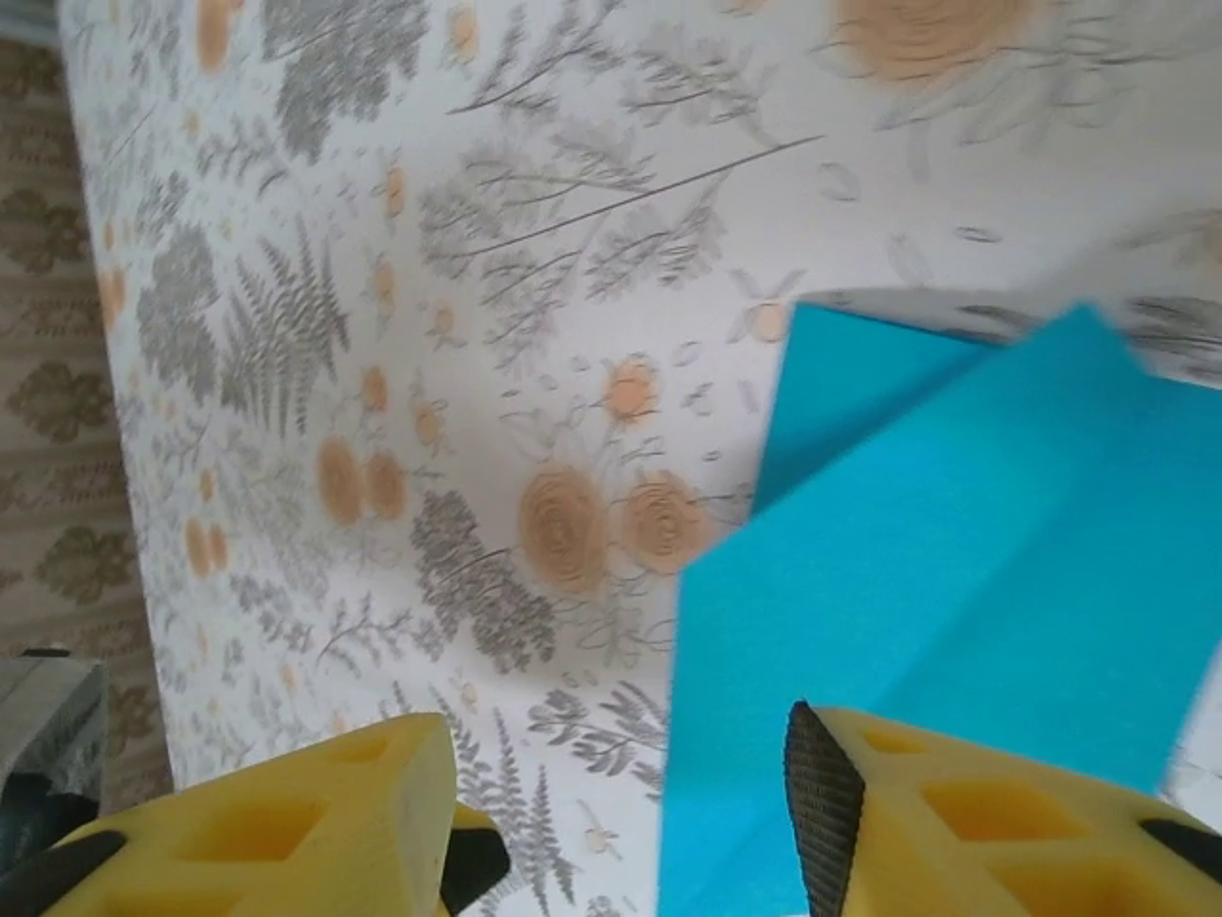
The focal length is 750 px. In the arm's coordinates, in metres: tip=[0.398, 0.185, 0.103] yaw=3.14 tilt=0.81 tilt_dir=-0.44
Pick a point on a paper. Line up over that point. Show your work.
Paper: pixel (955, 593)
Where the gripper would land: (888, 595)
Offset right in the picture ≈ 0.012 m
Offset up in the picture ≈ 0.002 m
Picture right, in the arm's axes = (cos(yaw), sin(yaw)) = (cos(3.14), sin(3.14)) = (-1.000, 0.002)
Picture up, in the arm's axes = (-sin(yaw), cos(yaw)) = (-0.002, -1.000)
Move = offset right × picture right + offset up × picture up = 0.012 × (-1.000, 0.002) + 0.002 × (-0.002, -1.000) = (-0.012, -0.002) m
New position = tip + move = (0.398, 0.185) + (-0.012, -0.002) = (0.386, 0.183) m
Distance to move = √((-0.012)² + (-0.002)²) = 0.012 m
Already lined up (within 0.02 m)? 0.012 < 0.02, so yes
